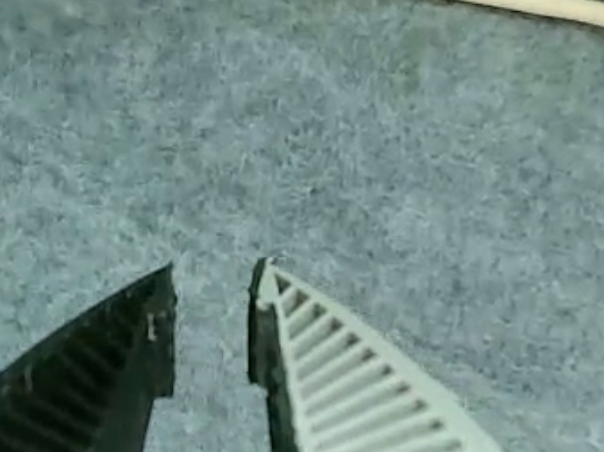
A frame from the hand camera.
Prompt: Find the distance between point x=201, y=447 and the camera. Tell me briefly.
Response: The camera is 20.5 cm from point x=201, y=447.

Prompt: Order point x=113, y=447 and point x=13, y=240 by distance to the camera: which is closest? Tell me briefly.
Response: The closer one is point x=113, y=447.

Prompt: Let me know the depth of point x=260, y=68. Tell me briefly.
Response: I'd say 19.9 cm.

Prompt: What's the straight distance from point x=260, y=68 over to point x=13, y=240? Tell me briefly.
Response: roughly 7.7 cm

